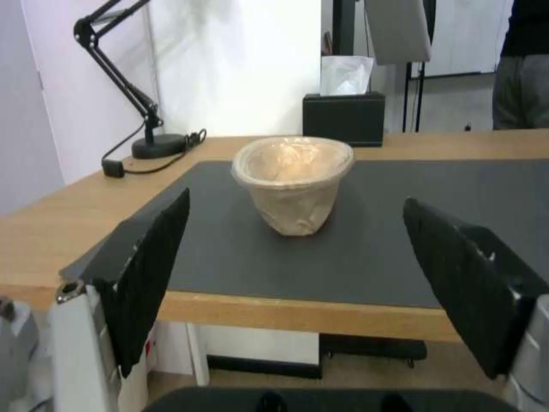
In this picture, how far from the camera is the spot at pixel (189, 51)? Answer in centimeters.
86.1 centimeters
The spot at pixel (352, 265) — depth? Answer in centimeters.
29.5 centimeters
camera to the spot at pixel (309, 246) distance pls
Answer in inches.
13.0 inches
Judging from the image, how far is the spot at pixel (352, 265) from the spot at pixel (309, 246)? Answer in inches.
2.2 inches
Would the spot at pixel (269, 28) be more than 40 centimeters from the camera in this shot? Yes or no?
Yes
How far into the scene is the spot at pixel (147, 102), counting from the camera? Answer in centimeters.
73.4 centimeters
